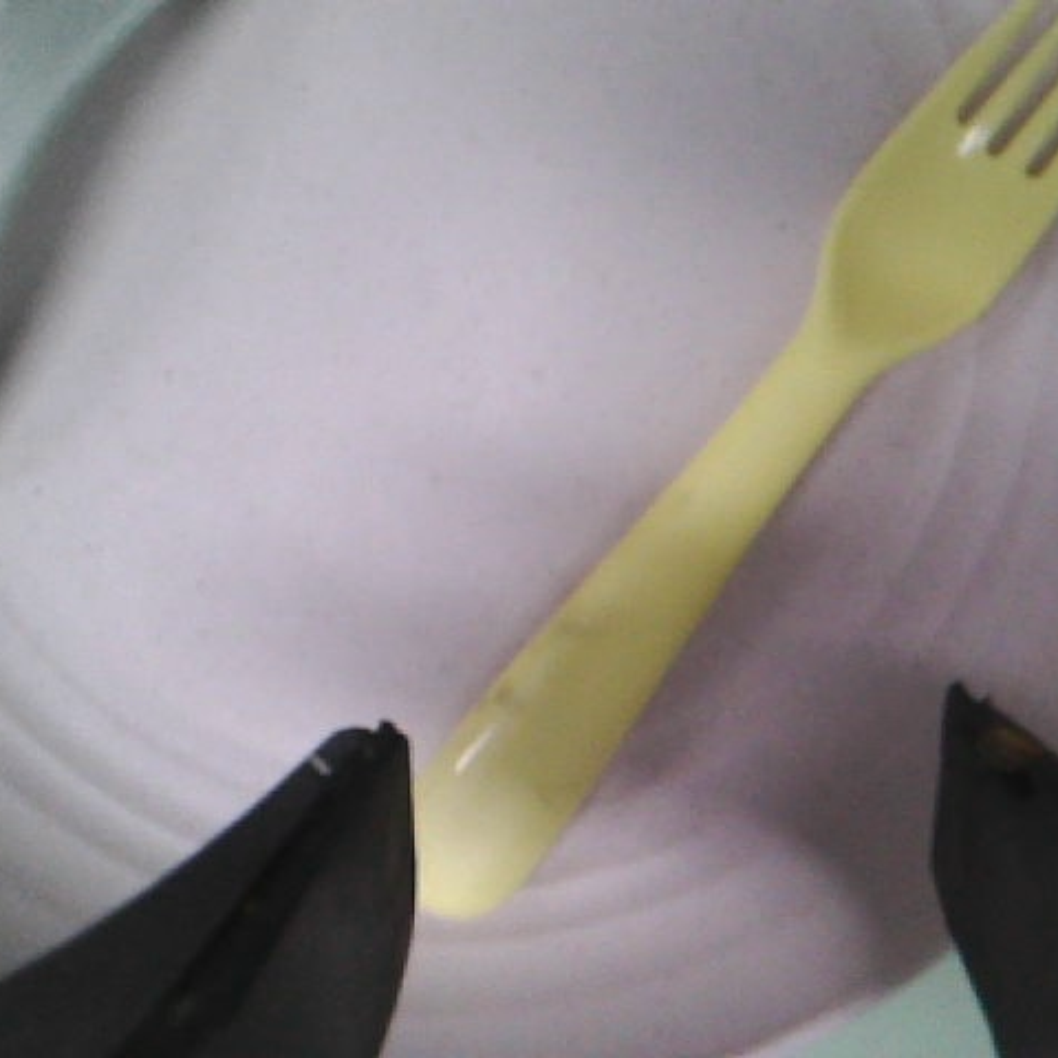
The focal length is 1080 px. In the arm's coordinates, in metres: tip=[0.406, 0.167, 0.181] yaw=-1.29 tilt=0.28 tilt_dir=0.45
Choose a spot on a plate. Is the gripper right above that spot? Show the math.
Plate: at (413, 281)
Where the gripper would land: (688, 679)
Offset right in the image: about -0.040 m
Offset up in the image: about 0.063 m
Image right, in the arm's axes = (cos(yaw), sin(yaw)) = (cos(-1.29), sin(-1.29)) = (0.277, -0.961)
Image up, in the arm's axes = (-sin(yaw), cos(yaw)) = (0.961, 0.277)
Move = offset right * image right + offset up * image up = -0.040 * (0.277, -0.961) + 0.063 * (0.961, 0.277) = (0.049, 0.056) m
Goal = tip + move = (0.406, 0.167) + (0.049, 0.056) = (0.455, 0.223) m
Distance to move = sqrt(0.049^2 + 0.056^2) = 0.074 m
Lined up (within 0.02 m)? 0.074 >= 0.02, so no
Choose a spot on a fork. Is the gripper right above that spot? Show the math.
Fork: at (942, 219)
Where the gripper would land: (688, 679)
Offset right in the image: about 0.037 m
Offset up in the image: about 0.067 m
Image right, in the arm's axes = (cos(yaw), sin(yaw)) = (cos(-1.29), sin(-1.29)) = (0.277, -0.961)
Image up, in the arm's axes = (-sin(yaw), cos(yaw)) = (0.961, 0.277)
Move = offset right * image right + offset up * image up = 0.037 * (0.277, -0.961) + 0.067 * (0.961, 0.277) = (0.075, -0.017) m
Goal = tip + move = (0.406, 0.167) + (0.075, -0.017) = (0.481, 0.150) m
Distance to move = sqrt(0.075^2 + (-0.017)^2) = 0.077 m
Lined up (within 0.02 m)? 0.077 >= 0.02, so no
